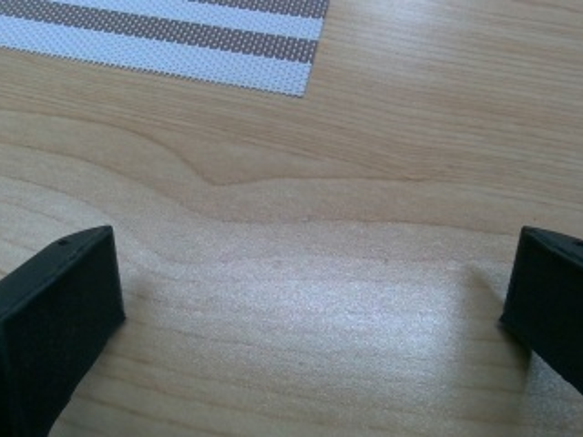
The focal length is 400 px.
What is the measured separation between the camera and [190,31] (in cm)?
13.6

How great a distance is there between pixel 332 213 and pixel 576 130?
8.1cm

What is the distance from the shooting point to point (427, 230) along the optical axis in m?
0.106

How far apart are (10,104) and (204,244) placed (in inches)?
3.20

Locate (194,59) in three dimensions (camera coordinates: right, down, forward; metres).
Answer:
(-0.033, -0.053, 0.131)

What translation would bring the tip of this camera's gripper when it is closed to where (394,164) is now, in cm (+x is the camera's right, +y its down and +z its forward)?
(2.5, -2.2, 0.2)

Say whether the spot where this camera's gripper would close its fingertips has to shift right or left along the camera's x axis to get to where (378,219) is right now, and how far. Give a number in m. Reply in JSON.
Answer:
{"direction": "right", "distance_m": 0.019}

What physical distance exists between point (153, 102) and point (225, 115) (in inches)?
0.92

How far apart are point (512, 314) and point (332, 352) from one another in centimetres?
4.3

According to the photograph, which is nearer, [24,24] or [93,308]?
[93,308]

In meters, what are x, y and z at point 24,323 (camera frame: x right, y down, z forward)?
(-0.038, 0.015, 0.054)

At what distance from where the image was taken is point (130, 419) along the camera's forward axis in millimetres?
84

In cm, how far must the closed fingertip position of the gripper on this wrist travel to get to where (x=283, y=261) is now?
1.4

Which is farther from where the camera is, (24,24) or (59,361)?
(24,24)

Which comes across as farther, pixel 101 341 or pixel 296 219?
pixel 296 219

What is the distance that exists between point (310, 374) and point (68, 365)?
50 millimetres

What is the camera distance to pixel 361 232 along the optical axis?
0.105 meters

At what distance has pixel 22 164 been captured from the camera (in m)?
0.111

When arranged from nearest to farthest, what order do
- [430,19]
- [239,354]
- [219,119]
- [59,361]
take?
[59,361] → [239,354] → [219,119] → [430,19]

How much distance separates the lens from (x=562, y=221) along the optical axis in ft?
0.357

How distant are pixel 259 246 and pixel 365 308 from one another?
0.100 ft

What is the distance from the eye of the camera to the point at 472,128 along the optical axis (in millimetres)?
121

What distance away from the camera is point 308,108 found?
123 millimetres

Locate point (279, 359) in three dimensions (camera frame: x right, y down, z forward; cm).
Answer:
(-0.3, 3.2, 9.1)

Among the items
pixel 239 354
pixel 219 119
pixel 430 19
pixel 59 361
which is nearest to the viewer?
pixel 59 361

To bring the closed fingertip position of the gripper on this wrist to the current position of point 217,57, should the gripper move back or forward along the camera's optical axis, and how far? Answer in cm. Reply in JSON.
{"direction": "forward", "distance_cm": 1.9}

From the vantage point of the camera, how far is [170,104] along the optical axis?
0.400 ft
